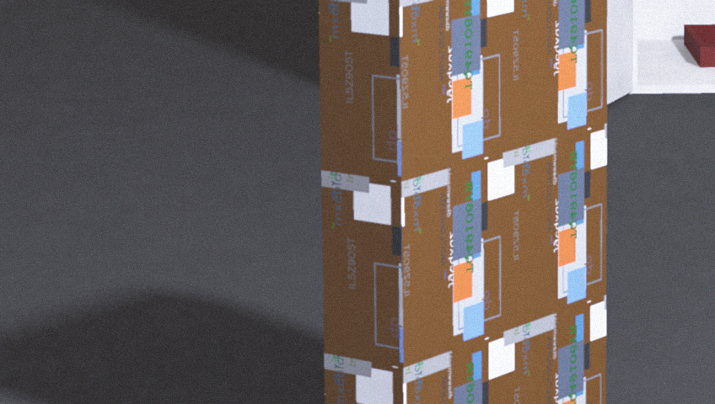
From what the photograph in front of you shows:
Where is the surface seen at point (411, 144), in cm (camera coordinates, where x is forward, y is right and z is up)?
(166.6, 2.8, 3.0)

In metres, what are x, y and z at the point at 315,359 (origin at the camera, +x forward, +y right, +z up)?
(2.029, -0.027, -0.101)

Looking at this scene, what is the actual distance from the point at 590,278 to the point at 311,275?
46.3cm

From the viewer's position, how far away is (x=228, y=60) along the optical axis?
3145mm

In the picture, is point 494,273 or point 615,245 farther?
point 615,245

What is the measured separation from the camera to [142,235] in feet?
7.83

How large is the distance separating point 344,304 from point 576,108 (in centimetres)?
18.9

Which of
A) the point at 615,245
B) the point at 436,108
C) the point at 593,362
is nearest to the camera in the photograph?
the point at 436,108

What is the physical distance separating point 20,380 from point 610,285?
1.469 ft

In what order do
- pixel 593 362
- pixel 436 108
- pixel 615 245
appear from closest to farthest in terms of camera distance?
pixel 436 108 < pixel 593 362 < pixel 615 245

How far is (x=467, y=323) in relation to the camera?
1727 millimetres

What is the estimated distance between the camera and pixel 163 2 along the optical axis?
3.52 m

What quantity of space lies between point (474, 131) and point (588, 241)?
0.14 m

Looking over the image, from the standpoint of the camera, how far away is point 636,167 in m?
2.61

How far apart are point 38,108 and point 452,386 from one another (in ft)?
4.06

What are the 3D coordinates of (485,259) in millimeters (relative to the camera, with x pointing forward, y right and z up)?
(1733, 69, -31)

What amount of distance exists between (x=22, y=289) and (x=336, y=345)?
0.56 metres

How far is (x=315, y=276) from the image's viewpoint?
225.0 centimetres

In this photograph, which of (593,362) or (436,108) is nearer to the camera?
(436,108)

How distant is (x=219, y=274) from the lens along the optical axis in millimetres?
2258

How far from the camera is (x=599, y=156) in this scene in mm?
1812

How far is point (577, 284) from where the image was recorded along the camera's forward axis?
1.81 m
